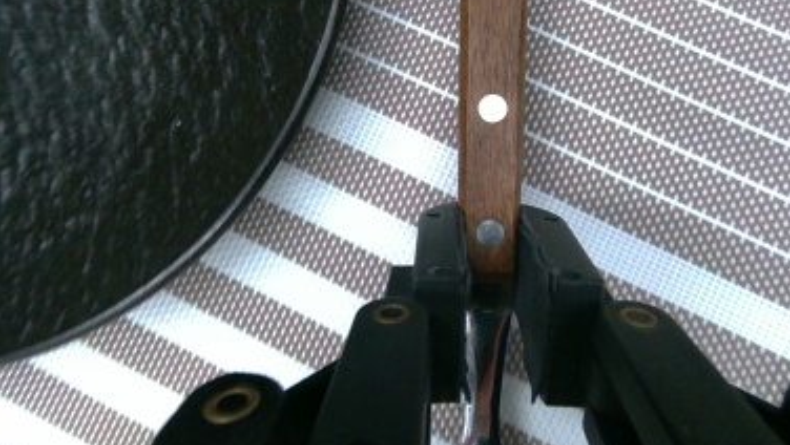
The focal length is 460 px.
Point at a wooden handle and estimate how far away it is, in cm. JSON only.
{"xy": [494, 51], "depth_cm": 8.3}
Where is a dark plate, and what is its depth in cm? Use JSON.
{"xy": [162, 51], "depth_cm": 11.6}
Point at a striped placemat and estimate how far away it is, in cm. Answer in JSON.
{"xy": [707, 74], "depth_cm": 11.8}
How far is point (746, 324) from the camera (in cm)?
11.3
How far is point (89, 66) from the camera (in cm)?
11.9
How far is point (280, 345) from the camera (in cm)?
12.1
